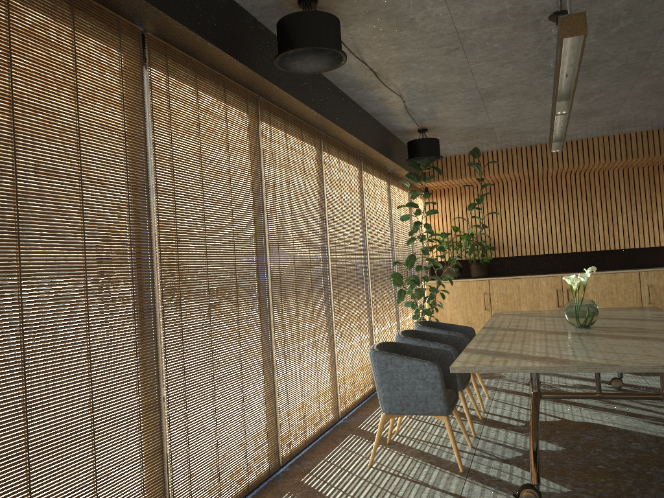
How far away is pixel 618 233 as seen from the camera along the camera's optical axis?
34.5 feet

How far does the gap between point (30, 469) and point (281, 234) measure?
288cm

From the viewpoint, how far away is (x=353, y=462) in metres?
4.74

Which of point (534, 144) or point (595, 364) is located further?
point (534, 144)

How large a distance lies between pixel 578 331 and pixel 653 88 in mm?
3610

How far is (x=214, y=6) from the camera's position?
12.2ft

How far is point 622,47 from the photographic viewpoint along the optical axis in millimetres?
5372

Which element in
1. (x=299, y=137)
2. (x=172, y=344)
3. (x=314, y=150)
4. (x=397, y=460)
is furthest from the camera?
(x=314, y=150)

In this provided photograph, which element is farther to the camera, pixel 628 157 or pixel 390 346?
pixel 628 157

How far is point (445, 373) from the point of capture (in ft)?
16.4

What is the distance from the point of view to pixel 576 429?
5.23m

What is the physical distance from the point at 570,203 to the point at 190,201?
873 centimetres

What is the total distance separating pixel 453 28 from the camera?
470 cm

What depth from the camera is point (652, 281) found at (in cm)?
961

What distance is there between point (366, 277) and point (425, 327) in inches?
49.6

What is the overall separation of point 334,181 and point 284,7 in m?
2.51

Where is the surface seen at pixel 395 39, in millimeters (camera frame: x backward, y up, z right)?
(-4846, 1762, 533)

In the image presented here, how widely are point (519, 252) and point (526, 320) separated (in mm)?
5042

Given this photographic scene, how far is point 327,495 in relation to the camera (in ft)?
13.4

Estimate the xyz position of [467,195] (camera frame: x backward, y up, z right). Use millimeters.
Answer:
(-11255, 1047, 2646)

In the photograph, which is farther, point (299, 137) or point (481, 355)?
point (299, 137)

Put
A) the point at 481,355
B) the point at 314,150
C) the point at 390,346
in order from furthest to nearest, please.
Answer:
the point at 314,150 → the point at 390,346 → the point at 481,355

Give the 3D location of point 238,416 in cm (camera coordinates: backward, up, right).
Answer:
(-408, -119, -66)
